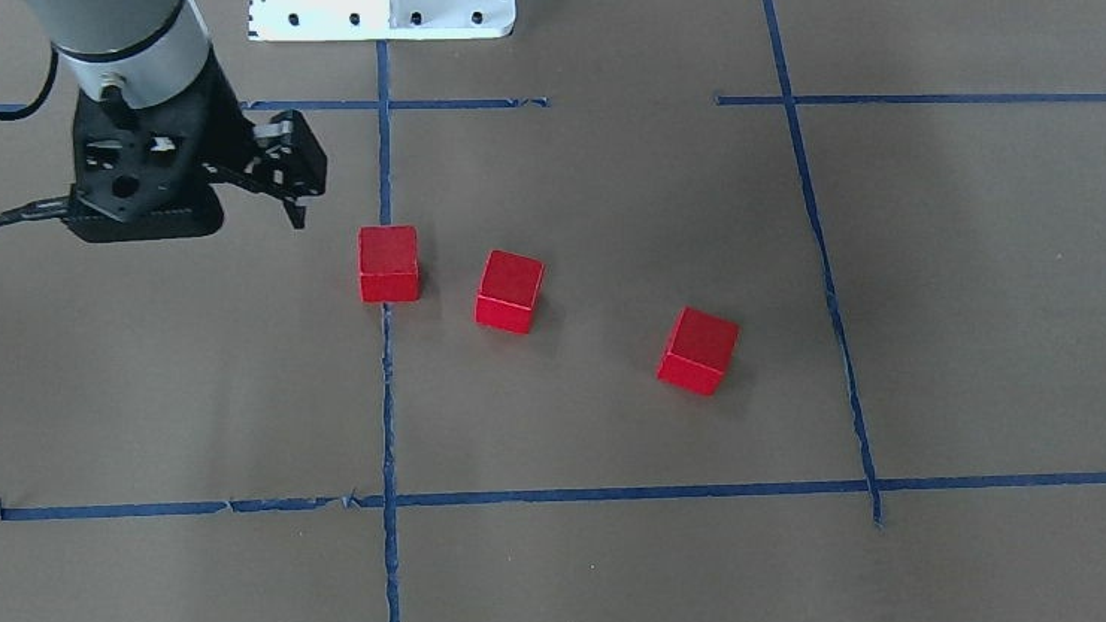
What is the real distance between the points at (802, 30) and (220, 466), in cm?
73.1
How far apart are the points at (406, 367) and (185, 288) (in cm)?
20.9
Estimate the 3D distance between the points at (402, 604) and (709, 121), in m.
0.556
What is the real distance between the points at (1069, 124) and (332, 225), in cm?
73.6
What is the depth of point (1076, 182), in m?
0.999
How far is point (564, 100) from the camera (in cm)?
101.0
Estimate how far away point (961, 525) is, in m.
0.847
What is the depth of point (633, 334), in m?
0.908
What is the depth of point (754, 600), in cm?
81.4
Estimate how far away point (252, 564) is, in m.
0.809
